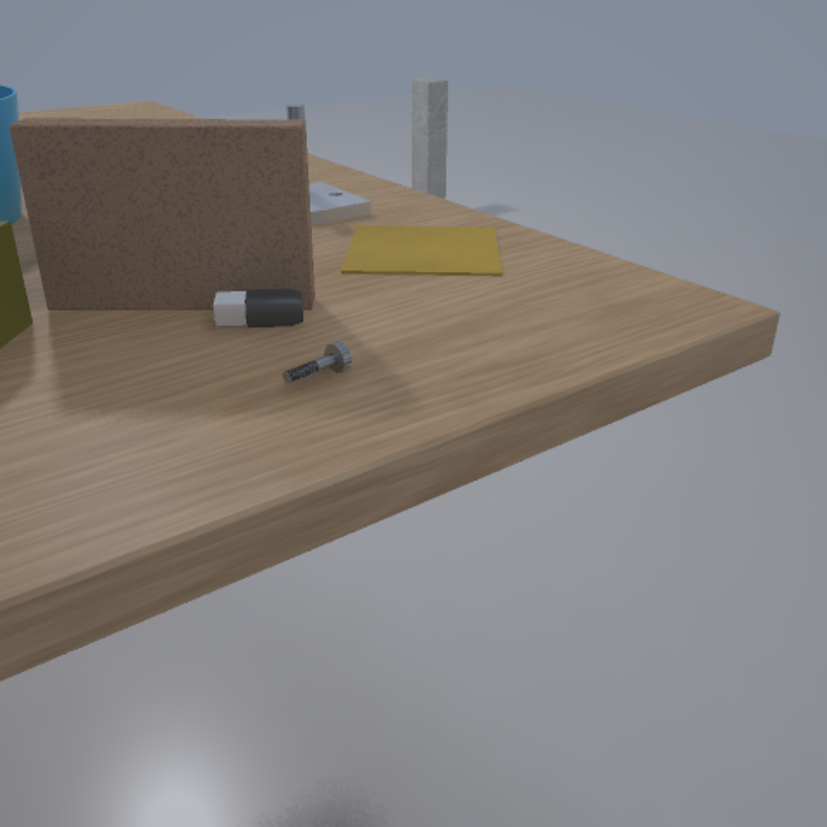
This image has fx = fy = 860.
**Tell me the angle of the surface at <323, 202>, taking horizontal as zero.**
About 3°.

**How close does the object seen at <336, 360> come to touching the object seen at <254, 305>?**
About 5cm.

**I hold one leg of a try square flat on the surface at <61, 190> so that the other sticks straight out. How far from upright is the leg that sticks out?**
About 90°.

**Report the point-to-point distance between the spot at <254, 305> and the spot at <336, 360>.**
About 7cm.

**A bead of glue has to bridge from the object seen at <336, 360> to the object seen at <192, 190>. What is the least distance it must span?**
About 7cm.

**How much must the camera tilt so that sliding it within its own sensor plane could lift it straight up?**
About 28°.

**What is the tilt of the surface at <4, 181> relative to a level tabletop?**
About 80°.

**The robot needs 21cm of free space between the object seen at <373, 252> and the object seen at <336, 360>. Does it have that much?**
No.

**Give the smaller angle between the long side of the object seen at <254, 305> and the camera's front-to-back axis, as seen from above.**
About 84°.

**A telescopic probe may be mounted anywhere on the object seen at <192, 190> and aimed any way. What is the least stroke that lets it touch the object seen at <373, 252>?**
About 4cm.

